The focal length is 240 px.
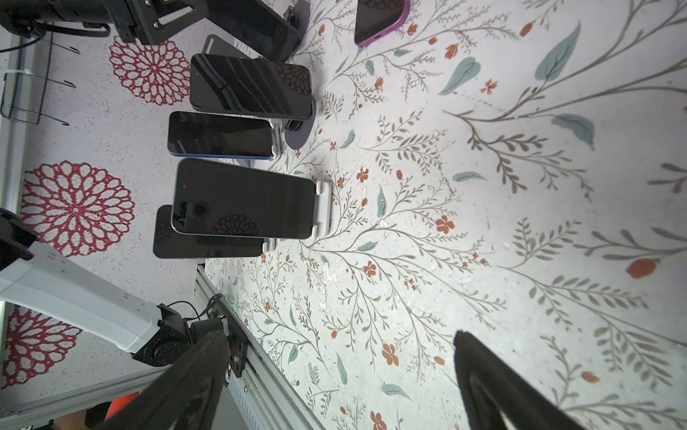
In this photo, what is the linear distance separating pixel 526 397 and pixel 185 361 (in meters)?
0.097

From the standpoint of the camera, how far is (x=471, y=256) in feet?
0.587

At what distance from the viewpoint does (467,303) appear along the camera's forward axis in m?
0.178

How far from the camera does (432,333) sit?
19.5cm

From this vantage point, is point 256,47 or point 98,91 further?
point 98,91

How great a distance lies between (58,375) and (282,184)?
78.2cm

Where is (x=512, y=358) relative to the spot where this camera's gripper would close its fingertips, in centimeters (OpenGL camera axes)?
(11.2, -4.1, -6.1)

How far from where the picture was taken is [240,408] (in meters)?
0.434

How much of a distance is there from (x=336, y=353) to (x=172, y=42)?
0.813 metres

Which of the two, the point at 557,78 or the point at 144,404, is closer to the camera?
the point at 144,404

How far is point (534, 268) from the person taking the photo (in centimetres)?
15.2

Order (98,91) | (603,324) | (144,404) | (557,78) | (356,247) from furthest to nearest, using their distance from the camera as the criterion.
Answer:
(98,91), (356,247), (557,78), (603,324), (144,404)

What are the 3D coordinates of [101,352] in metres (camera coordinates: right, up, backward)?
(-0.620, -0.350, -0.620)

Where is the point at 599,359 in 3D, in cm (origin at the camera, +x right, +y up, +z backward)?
(13.9, -7.6, -12.8)

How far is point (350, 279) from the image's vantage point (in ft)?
0.878

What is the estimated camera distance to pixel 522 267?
0.156 metres

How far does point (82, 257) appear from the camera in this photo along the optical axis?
578mm

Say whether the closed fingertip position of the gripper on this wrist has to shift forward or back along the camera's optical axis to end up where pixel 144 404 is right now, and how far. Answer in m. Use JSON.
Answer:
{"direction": "back", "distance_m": 0.034}

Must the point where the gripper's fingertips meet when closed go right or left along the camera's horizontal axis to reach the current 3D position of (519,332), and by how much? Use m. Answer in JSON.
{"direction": "right", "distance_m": 0.116}

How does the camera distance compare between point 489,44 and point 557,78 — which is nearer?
point 557,78

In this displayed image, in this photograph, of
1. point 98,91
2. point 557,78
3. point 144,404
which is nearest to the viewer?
point 144,404

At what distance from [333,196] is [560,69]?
22.1 cm

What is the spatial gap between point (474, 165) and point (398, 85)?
0.369 ft

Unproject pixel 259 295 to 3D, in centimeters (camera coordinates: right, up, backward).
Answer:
(-14.3, -14.4, -42.4)

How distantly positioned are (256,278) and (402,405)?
0.312m

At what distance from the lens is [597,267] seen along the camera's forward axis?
132mm

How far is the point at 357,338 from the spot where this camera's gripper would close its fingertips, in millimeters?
177
